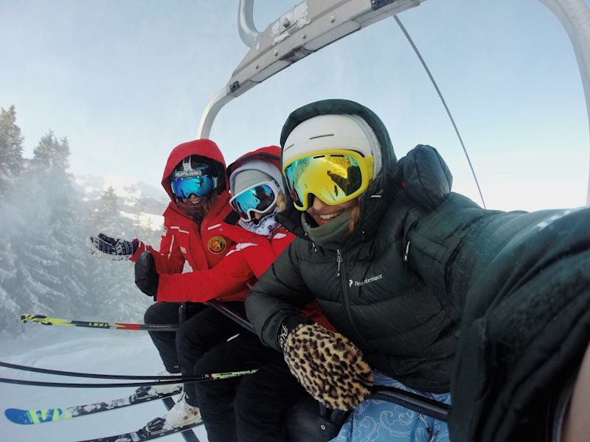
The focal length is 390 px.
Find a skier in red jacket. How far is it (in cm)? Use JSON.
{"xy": [184, 252], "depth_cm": 171.5}
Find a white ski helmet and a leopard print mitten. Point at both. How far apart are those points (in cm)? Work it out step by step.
White ski helmet: at (333, 137), depth ≈ 90.8 cm
Leopard print mitten: at (328, 366), depth ≈ 81.3 cm
Difference across the image ≈ 50.2 cm
Depth difference = 90.8 − 81.3 = 9.5 cm
Distance = √(difference across the image² + depth difference²) = √(50.2² + 9.5²) = 51.1 cm
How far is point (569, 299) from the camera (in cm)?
38.7
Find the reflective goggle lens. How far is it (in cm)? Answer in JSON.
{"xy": [328, 177], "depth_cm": 89.2}
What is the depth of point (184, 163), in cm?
165.6
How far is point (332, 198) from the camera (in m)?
0.892
